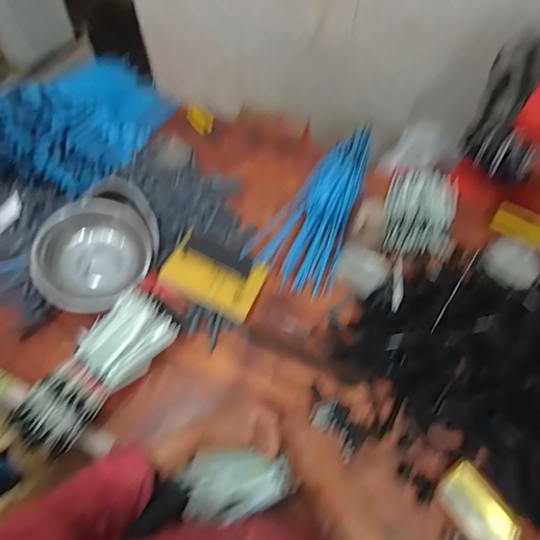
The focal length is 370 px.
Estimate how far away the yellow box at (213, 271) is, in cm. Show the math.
Endpoints: (169, 255), (257, 298)
True span ≈ 21.8 cm
Span in pixels = √((257 - 169)² + (298 - 255)²) = 98 px
Depth = focal length · true span / span in pixels = 370 · 21.8 / 98 = 82.3 cm
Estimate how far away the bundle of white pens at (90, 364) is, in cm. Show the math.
Endpoints: (159, 304), (24, 442)
True span ≈ 36.8 cm
Span in pixels = √((159 - 24)² + (442 - 304)²) = 193 px
Depth = focal length · true span / span in pixels = 370 · 36.8 / 193 = 70.5 cm
